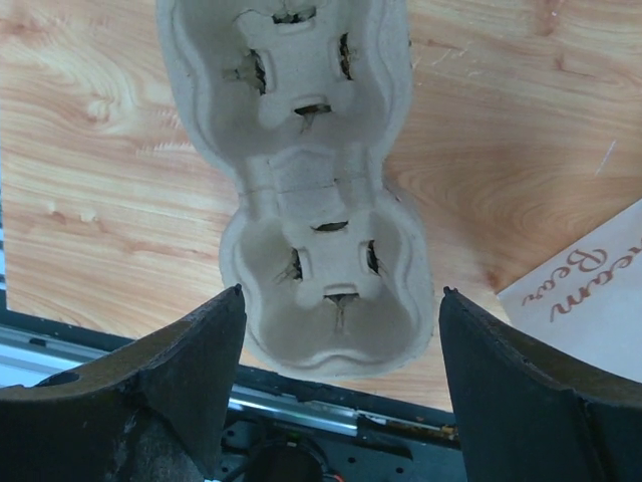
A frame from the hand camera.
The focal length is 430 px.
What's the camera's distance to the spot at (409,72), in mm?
Approximately 182 millimetres.

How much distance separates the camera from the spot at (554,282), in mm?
Approximately 266 millimetres.

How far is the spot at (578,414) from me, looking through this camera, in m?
Approximately 0.060 metres.

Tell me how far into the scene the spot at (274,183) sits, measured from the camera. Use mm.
Approximately 211 millimetres.

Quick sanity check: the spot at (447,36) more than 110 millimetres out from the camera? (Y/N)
Y.

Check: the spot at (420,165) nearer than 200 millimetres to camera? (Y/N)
N.

